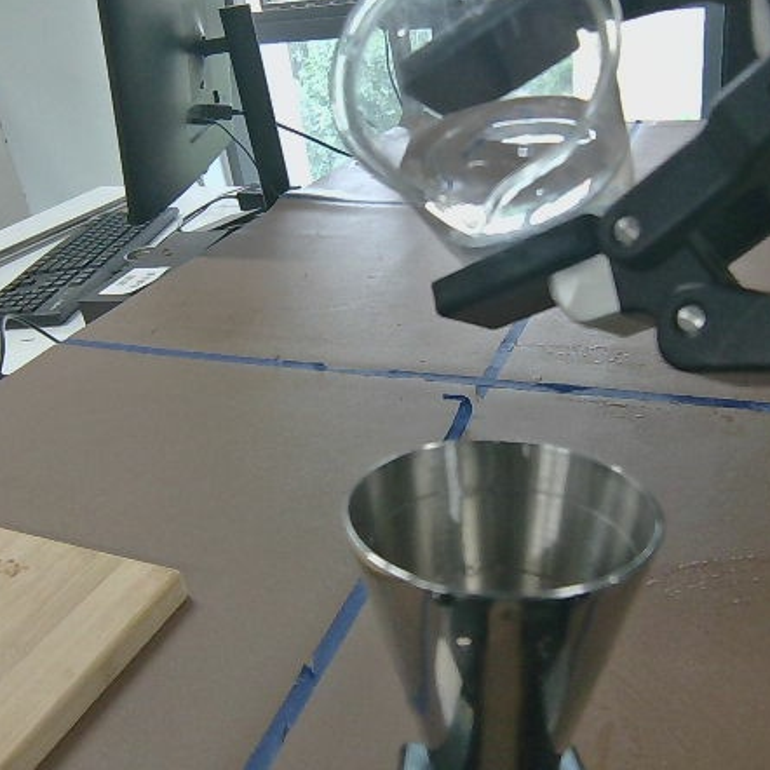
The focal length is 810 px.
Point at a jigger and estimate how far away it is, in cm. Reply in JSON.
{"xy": [462, 507], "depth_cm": 20.6}
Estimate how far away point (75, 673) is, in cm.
35.7
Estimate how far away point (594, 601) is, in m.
0.148
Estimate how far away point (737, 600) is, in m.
0.377
